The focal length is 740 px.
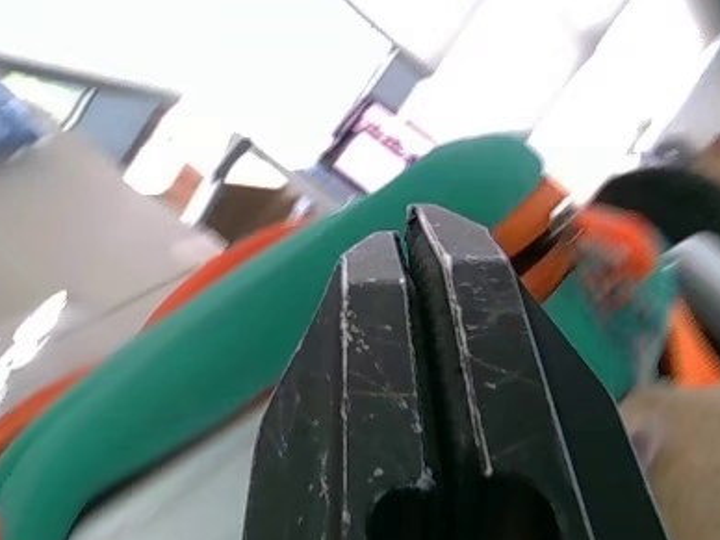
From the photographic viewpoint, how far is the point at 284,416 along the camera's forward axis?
0.216ft

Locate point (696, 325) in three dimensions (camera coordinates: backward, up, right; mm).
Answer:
(-216, -16, 98)

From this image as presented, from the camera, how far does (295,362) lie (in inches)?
2.77

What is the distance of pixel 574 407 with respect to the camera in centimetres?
6.5

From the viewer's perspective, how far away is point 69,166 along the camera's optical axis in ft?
2.46

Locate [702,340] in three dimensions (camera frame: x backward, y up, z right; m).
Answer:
(-0.215, -0.020, 0.099)

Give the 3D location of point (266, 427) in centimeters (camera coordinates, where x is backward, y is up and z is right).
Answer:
(-6.6, -1.4, -0.8)

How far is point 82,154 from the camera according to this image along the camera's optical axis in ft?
2.61

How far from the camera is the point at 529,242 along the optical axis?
0.12 metres

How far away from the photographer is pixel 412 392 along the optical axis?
0.07m

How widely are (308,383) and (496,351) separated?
0.057ft

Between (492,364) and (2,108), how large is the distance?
66.3 centimetres

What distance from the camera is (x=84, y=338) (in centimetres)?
49.3

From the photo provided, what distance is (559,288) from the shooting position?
0.402 feet
